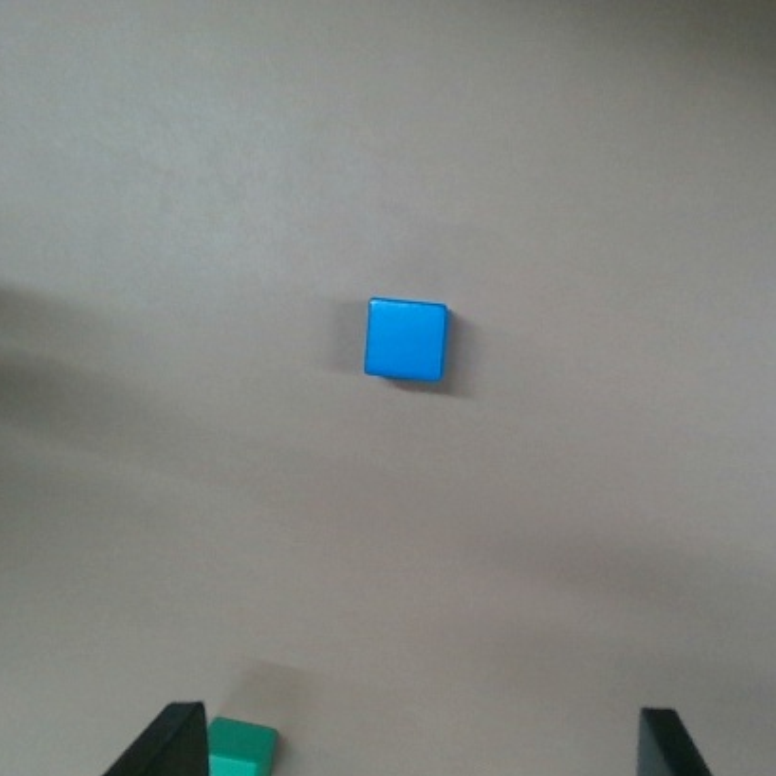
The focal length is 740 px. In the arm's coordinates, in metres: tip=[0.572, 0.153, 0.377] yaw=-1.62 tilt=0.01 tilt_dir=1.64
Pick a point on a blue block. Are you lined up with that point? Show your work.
Blue block: pixel (405, 342)
Spot straight below the gripper: (463, 480)
Gap right in the picture ≈ -0.036 m
Gap up in the picture ≈ 0.098 m
Picture right, in the arm's axes = (cos(yaw), sin(yaw)) = (cos(-1.62), sin(-1.62)) = (-0.049, -0.999)
Picture up, in the arm's axes = (-sin(yaw), cos(yaw)) = (0.999, -0.049)
Move = gap right × picture right + gap up × picture up = -0.036 × (-0.049, -0.999) + 0.098 × (0.999, -0.049) = (0.100, 0.031) m
New position = tip + move = (0.572, 0.153) + (0.100, 0.031) = (0.672, 0.184) m
Distance to move = √(0.100² + 0.031²) = 0.105 m
Lined up (within 0.02 m)? 0.105 ≥ 0.02, so no
